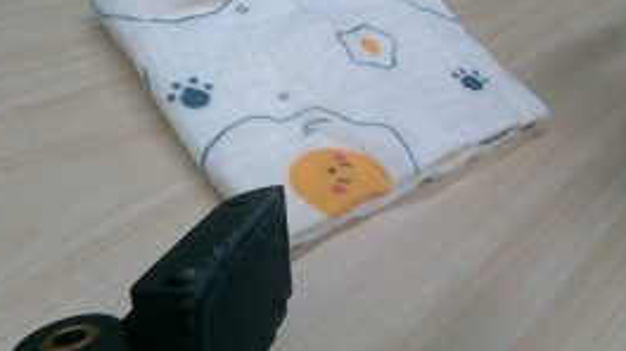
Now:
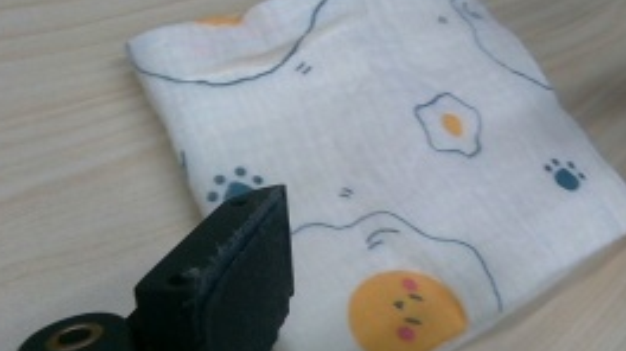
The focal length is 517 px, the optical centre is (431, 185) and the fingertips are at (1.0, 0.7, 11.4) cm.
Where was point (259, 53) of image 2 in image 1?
out of view
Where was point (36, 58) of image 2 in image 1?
[15, 18]
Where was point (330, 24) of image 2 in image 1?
out of view
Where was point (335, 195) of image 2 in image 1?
[274, 98]
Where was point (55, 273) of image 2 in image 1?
[45, 162]
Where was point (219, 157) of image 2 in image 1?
[174, 70]
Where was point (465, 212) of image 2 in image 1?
[384, 104]
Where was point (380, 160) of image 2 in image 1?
[310, 71]
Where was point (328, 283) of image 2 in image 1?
[273, 156]
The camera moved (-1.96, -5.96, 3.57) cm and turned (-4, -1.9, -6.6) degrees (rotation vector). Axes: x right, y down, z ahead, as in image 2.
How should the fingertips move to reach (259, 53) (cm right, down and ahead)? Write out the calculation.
Match in image 1: out of view, so can't triangulate
Estimated depth ~ 18.3 cm
Right of the camera = (x - centre x) * depth / focal length = (259 - 431) * 18.3 / 517 = -6.1 cm
Down from the camera = (y - centre y) * depth / focal length = (53 - 185) * 18.3 / 517 = -4.7 cm
Offset = (right, down, depth) - fingertips = (-6.1, -4.7, 18.3) - (1.0, 0.7, 11.4) = (-7.1, -5.4, 6.9) cm
Would closing now pinch that exact spot? no
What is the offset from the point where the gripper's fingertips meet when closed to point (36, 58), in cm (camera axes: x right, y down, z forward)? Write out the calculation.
Match in image 1: (15, 18)
Lens distortion: small
With the camera's turn undone = (15, 18) rotated by (4, 1.9, 6.6) degrees = (55, -64)
Shift in y = -64 - 58 = -122 px
Pixels from centre = -64 - 185 = -249 px
Depth = (focal length * move down - pixels from centre * move ahead) / shift = (517 * (-5.96) - (-249) * 3.57) / (-122) = (-3081.32 - (-888.93)) / (-122) = -2192.39 / (-122) = 18.0 cm
Right of the camera ~ -13.9 cm
Down from the camera ~ -4.5 cm
Offset = (right, down, depth) - fingertips = (-13.9, -4.5, 18.0) - (1.0, 0.7, 11.4) = (-14.9, -5.2, 6.6) cm
Would closing now pinch that exact spot? no
